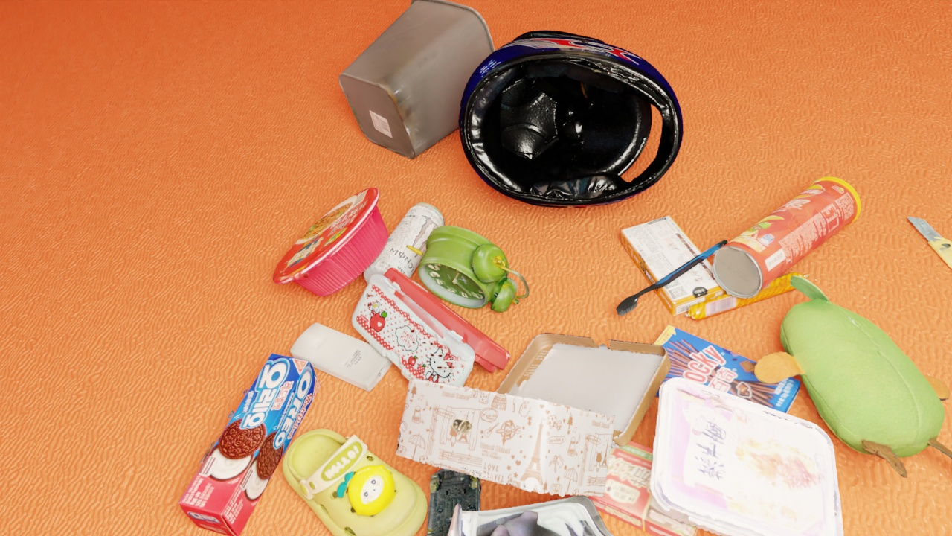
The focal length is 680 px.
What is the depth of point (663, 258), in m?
0.883
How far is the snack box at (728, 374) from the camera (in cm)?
75.3
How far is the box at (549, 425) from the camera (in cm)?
69.9
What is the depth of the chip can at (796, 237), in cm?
84.8
